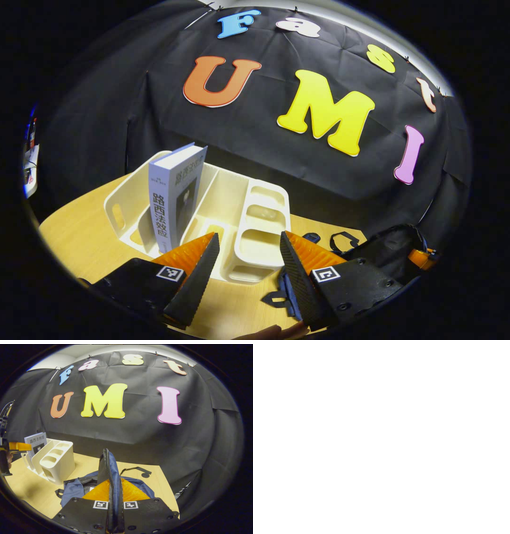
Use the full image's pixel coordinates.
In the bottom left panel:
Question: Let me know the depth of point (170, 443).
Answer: around 55.3 centimeters

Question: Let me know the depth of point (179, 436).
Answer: around 52.3 centimeters

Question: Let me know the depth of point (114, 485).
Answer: around 10.4 centimeters

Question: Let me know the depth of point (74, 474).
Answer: around 39.2 centimeters

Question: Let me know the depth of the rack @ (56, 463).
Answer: around 25.9 centimeters

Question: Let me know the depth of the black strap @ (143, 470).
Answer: around 55.6 centimeters

